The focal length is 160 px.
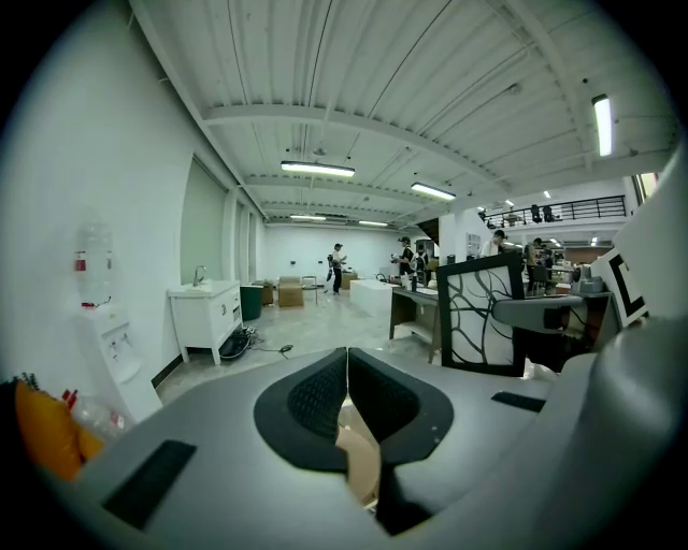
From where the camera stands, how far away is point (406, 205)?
463.2 centimetres

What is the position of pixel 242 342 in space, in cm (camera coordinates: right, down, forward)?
(-126.2, 87.2, 171.7)

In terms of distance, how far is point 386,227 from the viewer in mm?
5418

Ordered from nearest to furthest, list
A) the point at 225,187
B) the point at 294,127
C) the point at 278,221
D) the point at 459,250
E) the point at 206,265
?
the point at 294,127, the point at 206,265, the point at 225,187, the point at 459,250, the point at 278,221

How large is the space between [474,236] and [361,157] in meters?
5.15

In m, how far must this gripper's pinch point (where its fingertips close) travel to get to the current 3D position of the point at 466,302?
0.17

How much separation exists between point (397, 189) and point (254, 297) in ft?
13.04

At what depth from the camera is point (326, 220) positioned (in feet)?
16.75

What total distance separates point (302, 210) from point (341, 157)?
102.08 inches

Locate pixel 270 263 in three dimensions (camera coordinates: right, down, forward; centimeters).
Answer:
(-240.2, -25.3, 496.4)

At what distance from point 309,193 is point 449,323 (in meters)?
4.58

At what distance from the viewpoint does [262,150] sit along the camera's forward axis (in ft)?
6.97

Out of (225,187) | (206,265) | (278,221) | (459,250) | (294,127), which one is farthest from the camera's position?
(278,221)

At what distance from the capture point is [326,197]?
14.017 feet

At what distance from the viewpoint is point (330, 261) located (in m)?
5.06

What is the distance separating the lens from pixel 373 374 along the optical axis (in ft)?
0.25

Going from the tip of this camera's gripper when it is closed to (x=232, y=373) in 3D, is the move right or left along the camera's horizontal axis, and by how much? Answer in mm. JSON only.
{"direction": "left", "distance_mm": 1117}

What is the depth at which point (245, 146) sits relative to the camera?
1.93 meters

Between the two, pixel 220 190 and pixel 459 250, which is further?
pixel 459 250

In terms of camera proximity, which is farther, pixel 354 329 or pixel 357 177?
pixel 357 177

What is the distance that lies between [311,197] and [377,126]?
2980 mm

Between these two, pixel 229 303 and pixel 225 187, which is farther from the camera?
pixel 225 187

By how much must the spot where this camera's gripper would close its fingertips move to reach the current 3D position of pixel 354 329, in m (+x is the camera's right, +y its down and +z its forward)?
(0.144, 0.893, 2.456)

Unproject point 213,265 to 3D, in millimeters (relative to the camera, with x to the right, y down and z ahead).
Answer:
(-2328, -101, 2420)

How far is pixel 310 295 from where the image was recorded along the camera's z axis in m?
4.93

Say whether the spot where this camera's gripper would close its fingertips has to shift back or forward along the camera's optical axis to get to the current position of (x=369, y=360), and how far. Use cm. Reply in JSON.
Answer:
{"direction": "back", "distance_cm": 2.6}

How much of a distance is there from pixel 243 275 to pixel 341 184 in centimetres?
332.2
